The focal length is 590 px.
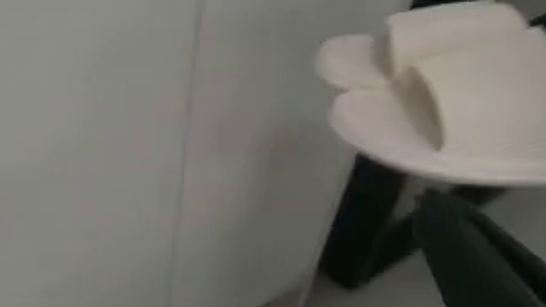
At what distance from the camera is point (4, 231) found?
0.405 meters

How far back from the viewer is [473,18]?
392mm

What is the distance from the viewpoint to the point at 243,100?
0.565 m

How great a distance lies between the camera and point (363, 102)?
38.5 centimetres

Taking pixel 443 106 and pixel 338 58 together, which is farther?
pixel 338 58

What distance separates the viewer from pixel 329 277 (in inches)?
42.50

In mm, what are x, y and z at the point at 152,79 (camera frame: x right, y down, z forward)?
(-95, -58, 454)

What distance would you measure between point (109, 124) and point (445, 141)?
9.47 inches

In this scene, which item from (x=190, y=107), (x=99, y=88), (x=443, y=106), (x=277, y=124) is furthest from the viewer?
(x=277, y=124)

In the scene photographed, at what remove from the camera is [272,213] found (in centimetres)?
73.1

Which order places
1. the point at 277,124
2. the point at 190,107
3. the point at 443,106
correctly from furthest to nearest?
the point at 277,124, the point at 190,107, the point at 443,106

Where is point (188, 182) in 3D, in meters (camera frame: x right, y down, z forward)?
(-0.083, 0.028, 0.562)

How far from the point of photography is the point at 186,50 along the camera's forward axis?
1.544 ft

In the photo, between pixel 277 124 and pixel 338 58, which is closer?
pixel 338 58

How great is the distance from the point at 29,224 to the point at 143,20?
176mm

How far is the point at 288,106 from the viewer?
0.633 m

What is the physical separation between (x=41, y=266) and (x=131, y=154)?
122 millimetres

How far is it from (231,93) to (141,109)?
0.108 m

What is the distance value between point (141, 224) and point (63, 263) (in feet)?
0.290

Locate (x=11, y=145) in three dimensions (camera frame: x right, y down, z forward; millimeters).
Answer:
(-178, -7, 375)

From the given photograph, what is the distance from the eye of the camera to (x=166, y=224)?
1.867 ft

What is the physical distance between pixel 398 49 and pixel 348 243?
26.66 inches

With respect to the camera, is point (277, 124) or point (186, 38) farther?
point (277, 124)
